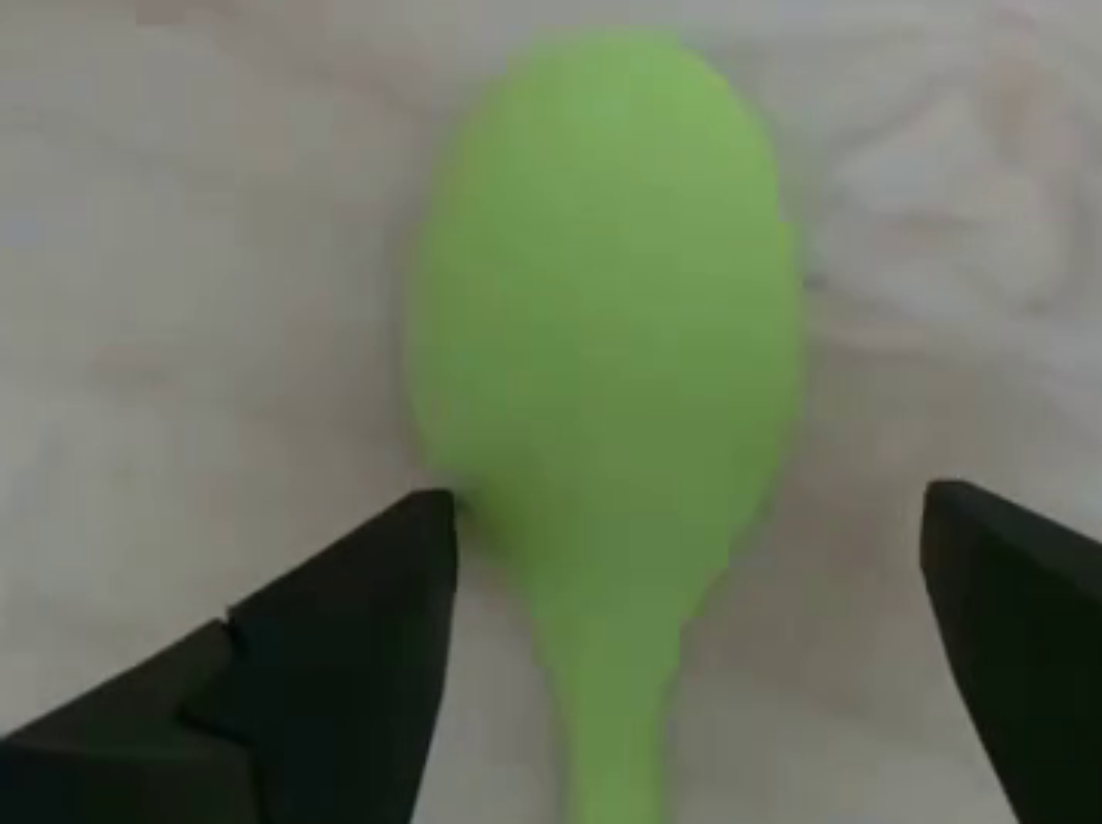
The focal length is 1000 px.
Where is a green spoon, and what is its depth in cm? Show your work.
Pixel: (603, 300)
Endpoints: (430, 459), (779, 459)
Apparent span = 779 - 430 = 349 px
Physical span ≈ 4.1 cm
Depth = focal length · physical span / apparent span = 1000 · 4.1 / 349 = 11.7 cm
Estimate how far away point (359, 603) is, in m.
0.077
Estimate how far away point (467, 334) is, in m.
0.117
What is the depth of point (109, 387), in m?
0.118
